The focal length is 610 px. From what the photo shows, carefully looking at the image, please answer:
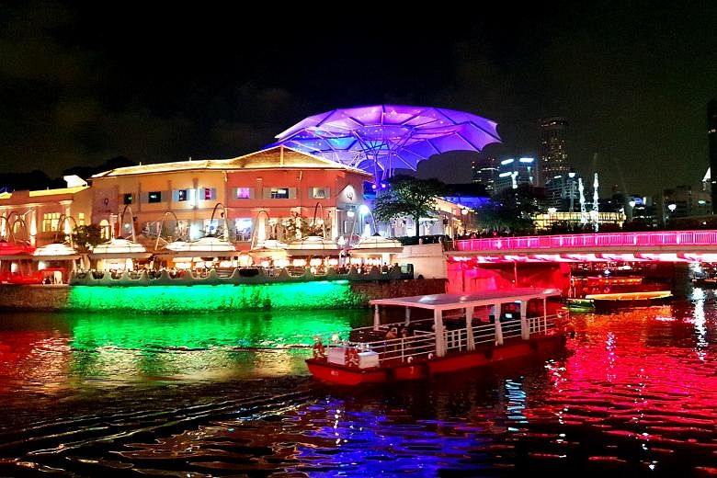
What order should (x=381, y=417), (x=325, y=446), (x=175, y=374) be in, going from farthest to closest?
(x=175, y=374) > (x=381, y=417) > (x=325, y=446)

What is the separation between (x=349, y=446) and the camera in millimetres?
15586

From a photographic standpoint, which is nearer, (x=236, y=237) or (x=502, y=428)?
(x=502, y=428)

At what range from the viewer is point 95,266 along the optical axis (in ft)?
219

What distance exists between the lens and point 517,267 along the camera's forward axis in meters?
58.6

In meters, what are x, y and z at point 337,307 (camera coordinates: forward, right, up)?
(54.16, -1.84, -6.10)

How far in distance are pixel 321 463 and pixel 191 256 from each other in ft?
148

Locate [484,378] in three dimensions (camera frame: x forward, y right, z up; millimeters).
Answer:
(23922, 4971, -5477)

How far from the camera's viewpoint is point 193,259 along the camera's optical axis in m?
63.4

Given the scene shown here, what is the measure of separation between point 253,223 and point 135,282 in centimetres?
1659

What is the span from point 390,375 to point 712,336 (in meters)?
24.4

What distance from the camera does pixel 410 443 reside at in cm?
1579

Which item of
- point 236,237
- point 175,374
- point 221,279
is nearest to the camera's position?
point 175,374

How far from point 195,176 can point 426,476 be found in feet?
197

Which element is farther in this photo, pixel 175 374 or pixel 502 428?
pixel 175 374

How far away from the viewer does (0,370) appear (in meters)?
27.0

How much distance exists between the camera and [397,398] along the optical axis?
20766mm

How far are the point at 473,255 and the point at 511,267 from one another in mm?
7685

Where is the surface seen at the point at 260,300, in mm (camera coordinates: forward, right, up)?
(53312, -8581, -5358)

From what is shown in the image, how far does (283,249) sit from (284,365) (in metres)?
31.5

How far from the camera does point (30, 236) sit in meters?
78.8

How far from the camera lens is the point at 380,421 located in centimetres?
1802
